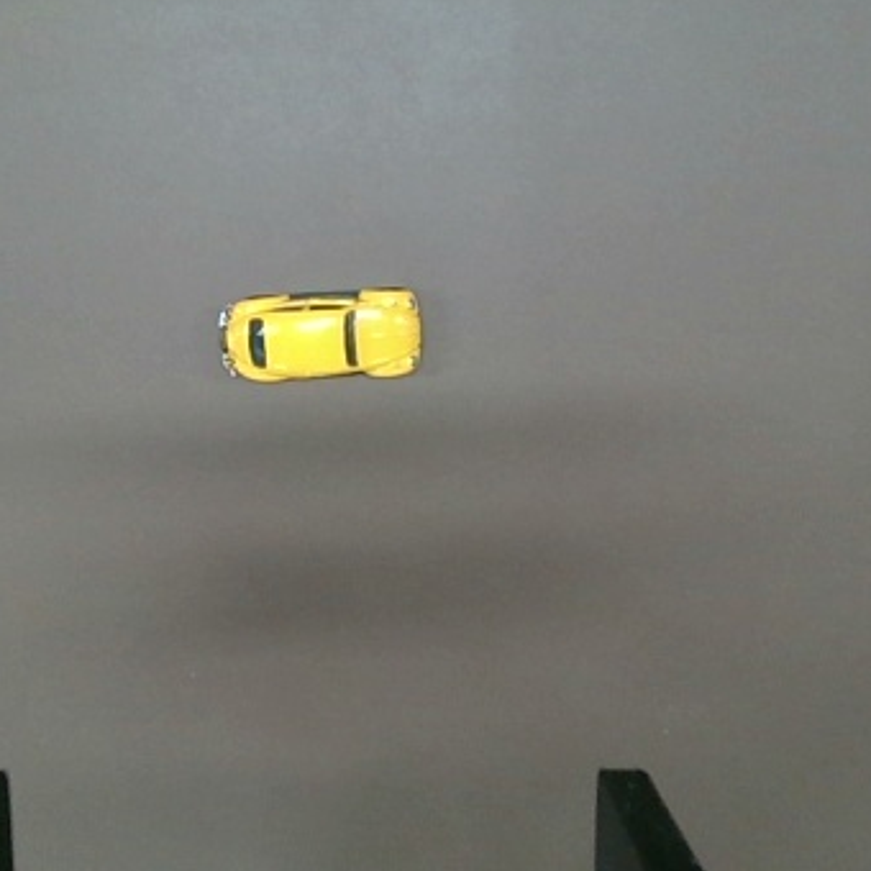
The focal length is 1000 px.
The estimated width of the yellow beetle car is 2in.
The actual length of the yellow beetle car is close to 4in.
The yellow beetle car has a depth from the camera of 21in.
